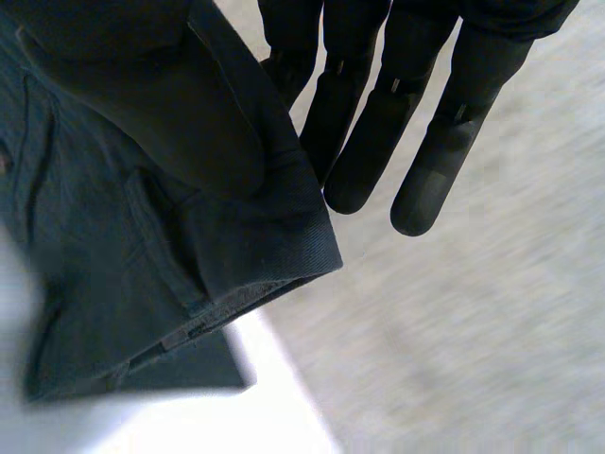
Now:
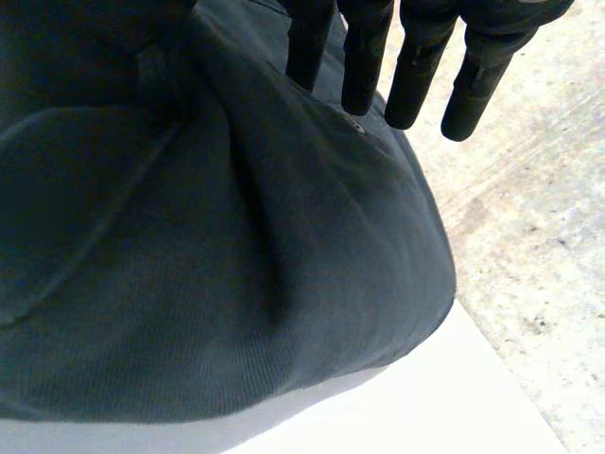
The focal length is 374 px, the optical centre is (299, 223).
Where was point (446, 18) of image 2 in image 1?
on the gripper
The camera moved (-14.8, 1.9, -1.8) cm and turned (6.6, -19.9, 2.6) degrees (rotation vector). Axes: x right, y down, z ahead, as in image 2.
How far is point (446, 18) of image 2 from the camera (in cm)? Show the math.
In image 1: it moves with the camera, so can't triangulate
Estimated depth ≈ 11.0 cm
